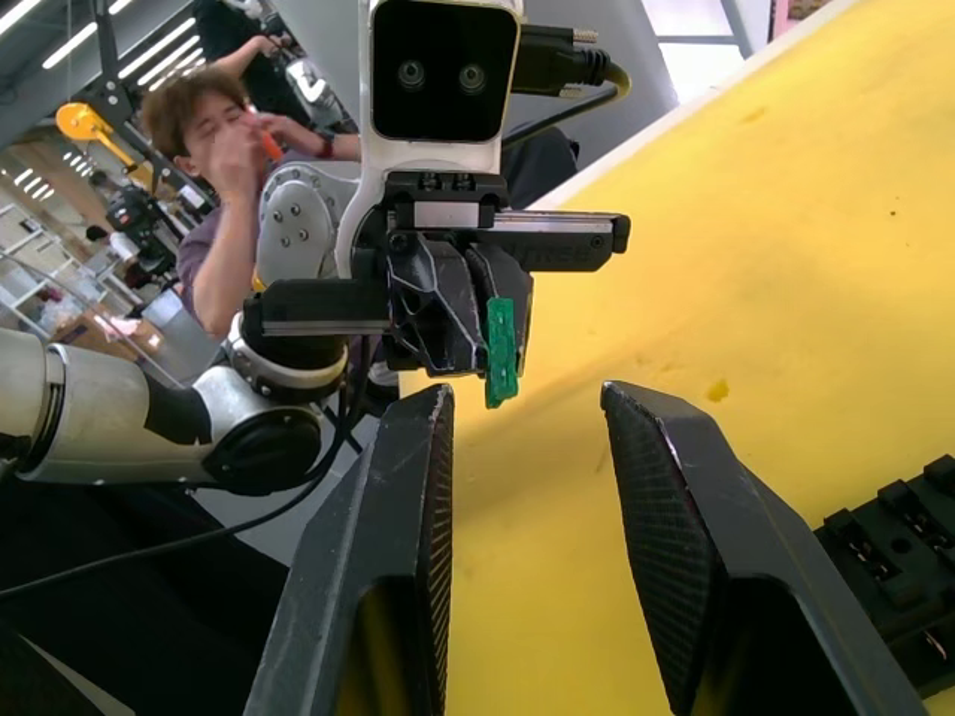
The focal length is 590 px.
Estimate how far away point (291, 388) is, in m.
0.321
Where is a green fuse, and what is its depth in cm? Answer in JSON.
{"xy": [502, 342], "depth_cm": 10.5}
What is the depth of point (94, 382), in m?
0.283
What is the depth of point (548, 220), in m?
0.183
